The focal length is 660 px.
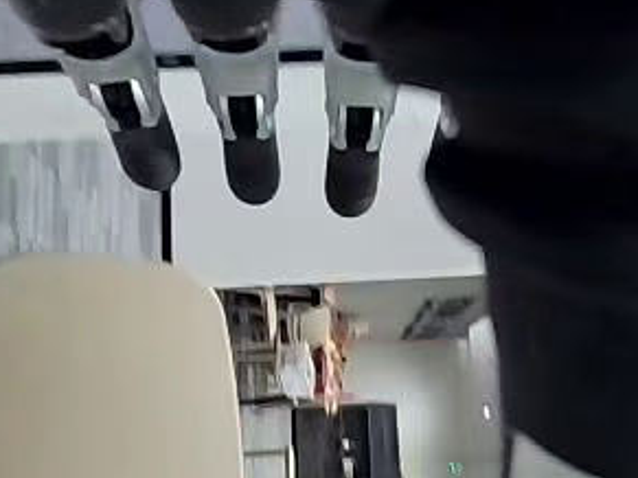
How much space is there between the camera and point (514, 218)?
6.3cm

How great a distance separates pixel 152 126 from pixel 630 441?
0.12 m

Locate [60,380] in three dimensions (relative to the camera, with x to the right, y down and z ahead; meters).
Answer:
(-0.177, 0.097, 0.450)

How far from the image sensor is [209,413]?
48.0 cm

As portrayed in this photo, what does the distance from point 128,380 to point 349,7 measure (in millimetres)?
433

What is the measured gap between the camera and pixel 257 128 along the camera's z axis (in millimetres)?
163

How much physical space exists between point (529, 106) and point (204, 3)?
0.04 m

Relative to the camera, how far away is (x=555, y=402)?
2.77 inches

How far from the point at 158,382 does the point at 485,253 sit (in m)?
0.44

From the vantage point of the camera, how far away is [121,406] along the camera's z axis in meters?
0.46

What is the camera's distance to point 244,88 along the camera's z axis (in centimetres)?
15.1

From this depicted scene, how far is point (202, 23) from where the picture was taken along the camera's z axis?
90 mm

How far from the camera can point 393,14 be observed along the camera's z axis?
65mm

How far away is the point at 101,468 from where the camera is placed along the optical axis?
44.8cm

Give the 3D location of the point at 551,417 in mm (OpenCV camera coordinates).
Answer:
(26, 20, 72)

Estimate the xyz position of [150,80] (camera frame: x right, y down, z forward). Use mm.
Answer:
(-37, -34, 149)
